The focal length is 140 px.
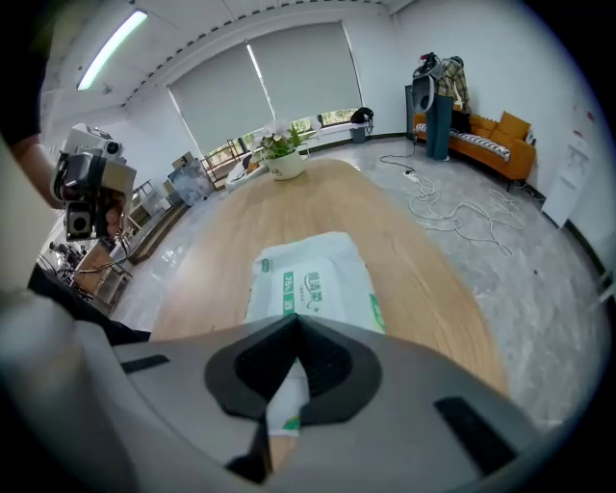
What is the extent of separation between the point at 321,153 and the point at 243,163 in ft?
4.761

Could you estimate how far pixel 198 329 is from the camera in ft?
0.579

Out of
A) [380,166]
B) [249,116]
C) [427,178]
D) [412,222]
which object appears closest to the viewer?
[412,222]

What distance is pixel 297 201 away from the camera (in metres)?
0.346

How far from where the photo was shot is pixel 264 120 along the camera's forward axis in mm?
2268

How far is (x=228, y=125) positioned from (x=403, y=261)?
349.4 centimetres

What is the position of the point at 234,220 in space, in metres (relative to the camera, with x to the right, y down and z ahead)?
(-0.182, -0.061, 0.376)

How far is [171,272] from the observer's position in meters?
1.313

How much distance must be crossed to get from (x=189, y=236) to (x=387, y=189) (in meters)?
2.417

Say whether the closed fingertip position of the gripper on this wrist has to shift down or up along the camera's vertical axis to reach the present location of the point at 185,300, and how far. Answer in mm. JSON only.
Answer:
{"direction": "down", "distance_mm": 58}

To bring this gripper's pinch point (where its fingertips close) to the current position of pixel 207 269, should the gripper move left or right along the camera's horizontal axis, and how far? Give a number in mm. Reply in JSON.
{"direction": "left", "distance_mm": 186}

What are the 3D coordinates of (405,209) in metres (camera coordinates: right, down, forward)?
(0.726, -0.234, 0.854)

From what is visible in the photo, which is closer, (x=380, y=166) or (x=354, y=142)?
(x=380, y=166)

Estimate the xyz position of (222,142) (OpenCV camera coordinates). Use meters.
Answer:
(-1.609, -2.084, 2.434)

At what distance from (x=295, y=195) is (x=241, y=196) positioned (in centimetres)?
24.2

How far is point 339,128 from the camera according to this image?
7.719 feet

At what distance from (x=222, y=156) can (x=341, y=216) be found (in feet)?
11.162

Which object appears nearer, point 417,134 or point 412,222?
point 412,222

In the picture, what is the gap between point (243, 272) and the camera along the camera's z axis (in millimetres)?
234

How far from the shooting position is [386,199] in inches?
10.37

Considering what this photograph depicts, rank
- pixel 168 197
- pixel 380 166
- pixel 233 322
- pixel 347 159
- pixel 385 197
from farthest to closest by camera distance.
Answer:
pixel 168 197 > pixel 347 159 > pixel 380 166 > pixel 385 197 > pixel 233 322

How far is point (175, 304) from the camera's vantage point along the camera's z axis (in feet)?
0.732

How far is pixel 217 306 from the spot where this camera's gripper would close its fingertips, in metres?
0.161

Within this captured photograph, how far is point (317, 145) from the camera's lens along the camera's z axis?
2.599 metres

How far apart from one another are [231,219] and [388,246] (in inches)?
15.29

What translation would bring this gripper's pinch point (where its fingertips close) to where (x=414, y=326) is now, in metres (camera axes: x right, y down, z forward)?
(0.124, 0.033, 0.007)
